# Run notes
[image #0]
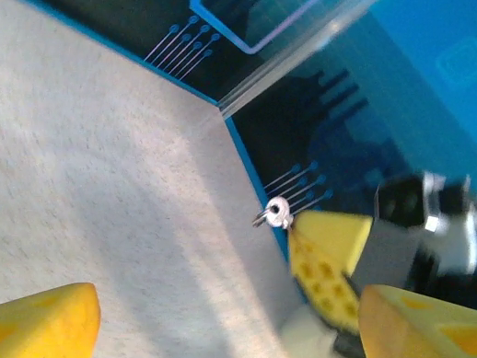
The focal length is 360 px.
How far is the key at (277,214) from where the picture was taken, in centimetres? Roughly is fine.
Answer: 20 cm
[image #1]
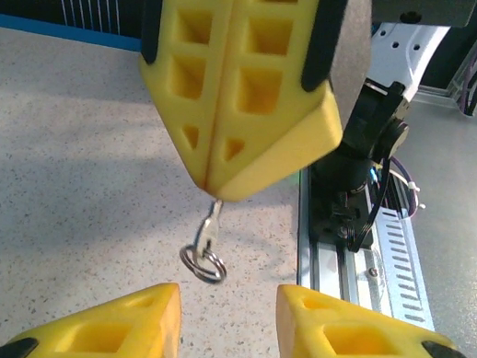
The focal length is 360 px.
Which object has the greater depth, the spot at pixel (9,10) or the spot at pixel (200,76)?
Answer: The spot at pixel (9,10)
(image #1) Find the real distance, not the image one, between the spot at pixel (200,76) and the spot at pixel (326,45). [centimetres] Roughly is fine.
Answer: 3 cm
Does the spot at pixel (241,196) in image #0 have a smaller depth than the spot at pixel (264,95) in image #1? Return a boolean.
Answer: False
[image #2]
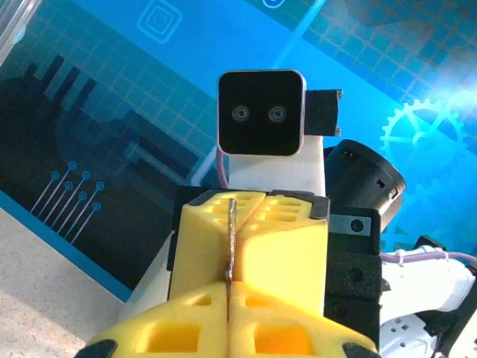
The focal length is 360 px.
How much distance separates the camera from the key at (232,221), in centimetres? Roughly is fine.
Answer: 11 cm
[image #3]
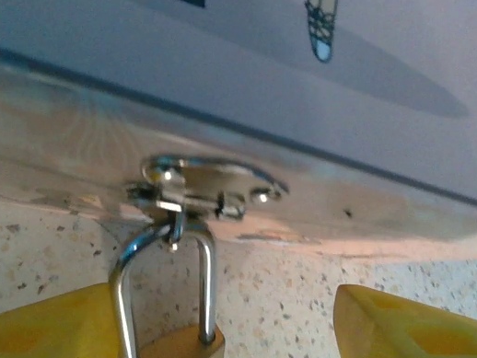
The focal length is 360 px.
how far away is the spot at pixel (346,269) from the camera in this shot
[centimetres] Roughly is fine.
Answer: 16 cm
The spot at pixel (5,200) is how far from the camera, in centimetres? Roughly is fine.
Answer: 10 cm
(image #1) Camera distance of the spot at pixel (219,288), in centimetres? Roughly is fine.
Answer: 34 cm
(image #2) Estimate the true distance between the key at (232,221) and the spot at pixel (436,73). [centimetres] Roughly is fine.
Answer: 70 cm
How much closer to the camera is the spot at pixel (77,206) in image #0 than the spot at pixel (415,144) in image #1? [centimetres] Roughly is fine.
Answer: 16 cm
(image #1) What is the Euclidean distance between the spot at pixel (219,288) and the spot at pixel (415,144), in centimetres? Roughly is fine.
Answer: 39 cm
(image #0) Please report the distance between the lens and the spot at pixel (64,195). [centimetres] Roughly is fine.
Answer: 39 cm
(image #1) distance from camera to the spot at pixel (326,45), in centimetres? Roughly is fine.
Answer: 7 cm
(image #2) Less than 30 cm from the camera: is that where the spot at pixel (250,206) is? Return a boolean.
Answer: True
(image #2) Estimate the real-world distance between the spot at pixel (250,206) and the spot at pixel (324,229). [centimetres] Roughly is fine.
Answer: 3 cm
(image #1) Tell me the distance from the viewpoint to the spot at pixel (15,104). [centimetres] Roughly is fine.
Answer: 49 cm
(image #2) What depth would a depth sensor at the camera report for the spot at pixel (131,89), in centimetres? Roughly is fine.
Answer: 71 cm
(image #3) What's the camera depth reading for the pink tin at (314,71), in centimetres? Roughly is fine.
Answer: 6 cm
